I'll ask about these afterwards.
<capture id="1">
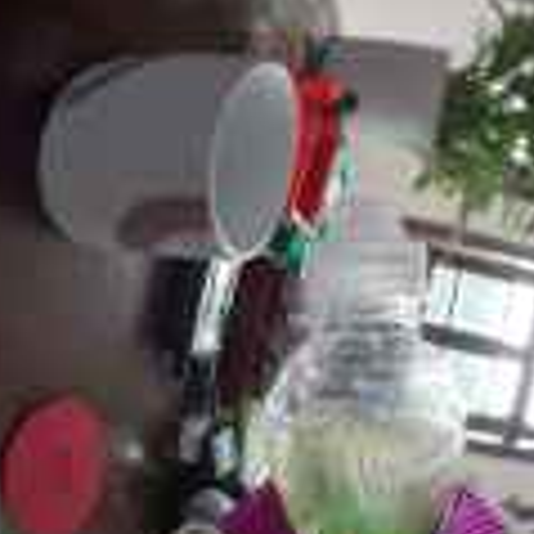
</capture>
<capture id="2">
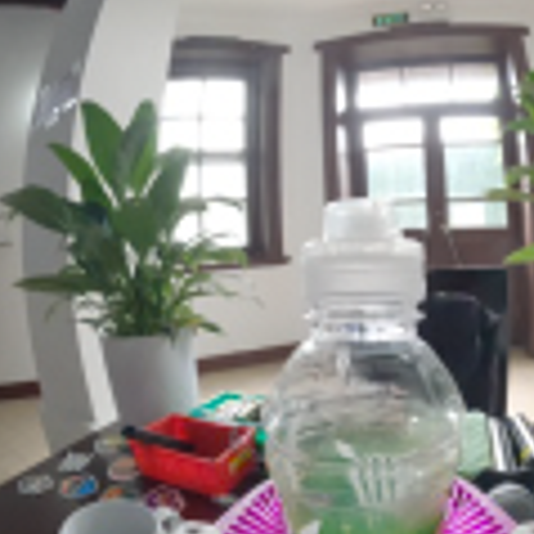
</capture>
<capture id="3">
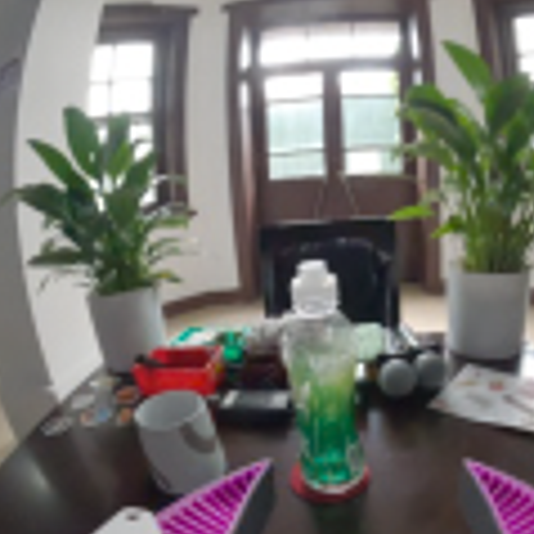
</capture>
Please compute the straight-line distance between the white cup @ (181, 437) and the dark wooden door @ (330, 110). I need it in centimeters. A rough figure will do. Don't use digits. Three hundred forty-four centimetres.
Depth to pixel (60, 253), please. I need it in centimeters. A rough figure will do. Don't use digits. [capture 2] One hundred twenty centimetres.
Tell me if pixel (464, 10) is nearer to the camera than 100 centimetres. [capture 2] No.
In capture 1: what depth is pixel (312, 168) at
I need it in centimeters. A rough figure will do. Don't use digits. Forty-one centimetres.
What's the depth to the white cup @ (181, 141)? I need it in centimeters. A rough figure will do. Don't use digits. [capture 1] Twelve centimetres.
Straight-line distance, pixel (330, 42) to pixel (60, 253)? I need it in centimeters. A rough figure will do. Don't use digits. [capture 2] Two hundred ninety-two centimetres.
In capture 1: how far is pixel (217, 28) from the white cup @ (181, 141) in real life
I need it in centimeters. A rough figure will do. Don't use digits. Sixteen centimetres.
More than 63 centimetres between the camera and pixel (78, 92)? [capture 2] Yes.
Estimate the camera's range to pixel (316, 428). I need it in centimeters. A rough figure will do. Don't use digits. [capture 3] Thirty-two centimetres.
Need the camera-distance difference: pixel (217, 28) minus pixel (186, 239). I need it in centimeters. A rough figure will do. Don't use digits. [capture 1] Nine centimetres.
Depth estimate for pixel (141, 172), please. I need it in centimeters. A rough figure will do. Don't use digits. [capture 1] Thirteen centimetres.
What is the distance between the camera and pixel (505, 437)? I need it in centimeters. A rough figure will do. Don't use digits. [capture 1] Two hundred sixty-two centimetres.
